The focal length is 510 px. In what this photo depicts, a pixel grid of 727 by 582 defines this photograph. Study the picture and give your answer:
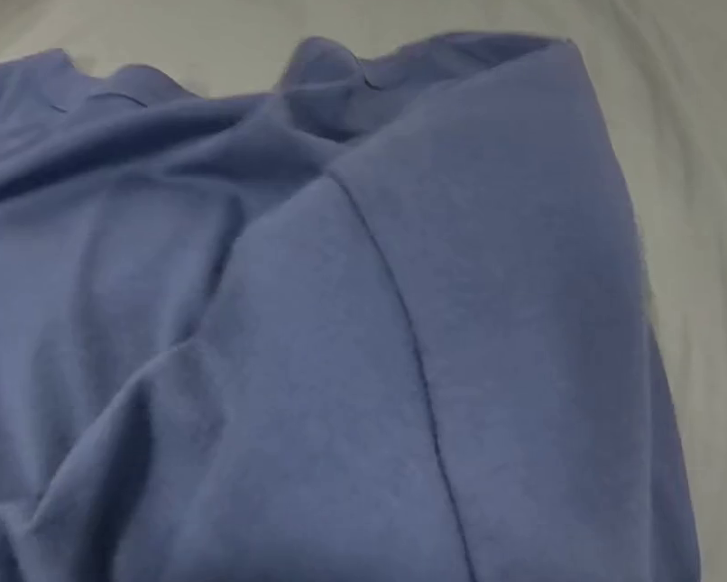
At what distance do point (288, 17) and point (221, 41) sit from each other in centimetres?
3.2

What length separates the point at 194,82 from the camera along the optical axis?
0.578 feet

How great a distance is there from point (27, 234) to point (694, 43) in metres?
0.316

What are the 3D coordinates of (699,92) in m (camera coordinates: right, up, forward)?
(0.145, 0.097, 0.190)

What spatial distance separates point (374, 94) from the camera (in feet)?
0.460

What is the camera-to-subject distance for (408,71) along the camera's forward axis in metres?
0.145

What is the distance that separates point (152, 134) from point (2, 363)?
0.239 ft

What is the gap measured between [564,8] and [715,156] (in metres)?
0.121

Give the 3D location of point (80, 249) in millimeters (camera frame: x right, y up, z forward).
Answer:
(-72, 14, 120)

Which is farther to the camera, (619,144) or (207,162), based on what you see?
(619,144)

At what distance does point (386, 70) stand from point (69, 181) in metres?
0.096

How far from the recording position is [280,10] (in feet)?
0.703

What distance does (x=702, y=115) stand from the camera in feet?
0.579

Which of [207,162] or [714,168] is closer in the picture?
[207,162]

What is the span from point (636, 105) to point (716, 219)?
0.196 feet

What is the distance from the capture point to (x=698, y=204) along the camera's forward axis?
141 mm

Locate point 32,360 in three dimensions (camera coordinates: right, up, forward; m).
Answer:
(-0.078, -0.013, 0.104)

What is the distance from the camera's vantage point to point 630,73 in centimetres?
19.0

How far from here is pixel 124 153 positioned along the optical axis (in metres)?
0.135

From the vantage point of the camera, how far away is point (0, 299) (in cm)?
11.5
